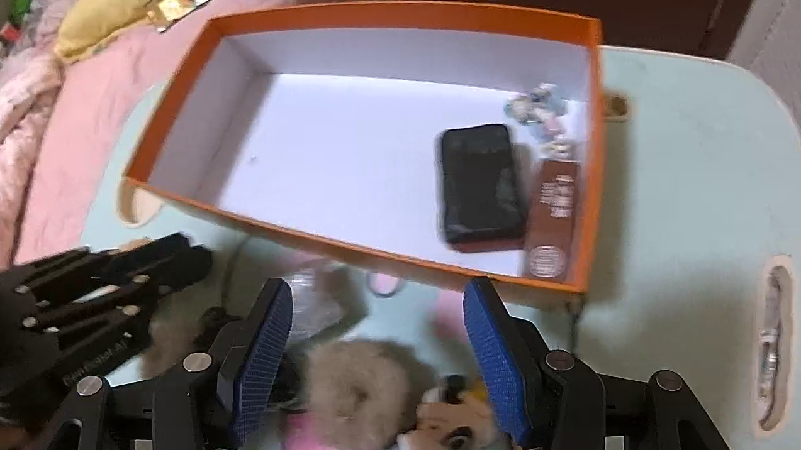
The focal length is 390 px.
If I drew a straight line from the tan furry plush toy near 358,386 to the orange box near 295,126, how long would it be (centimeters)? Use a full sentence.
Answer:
The distance from the tan furry plush toy near 358,386 to the orange box near 295,126 is 18.0 centimetres.
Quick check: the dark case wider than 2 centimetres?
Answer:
Yes
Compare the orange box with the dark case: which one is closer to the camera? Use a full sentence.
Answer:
The nearer to the camera, of the orange box and the dark case, is the dark case.
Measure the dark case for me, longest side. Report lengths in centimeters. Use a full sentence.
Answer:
The maximum extent of the dark case is roughly 6.5 centimetres.
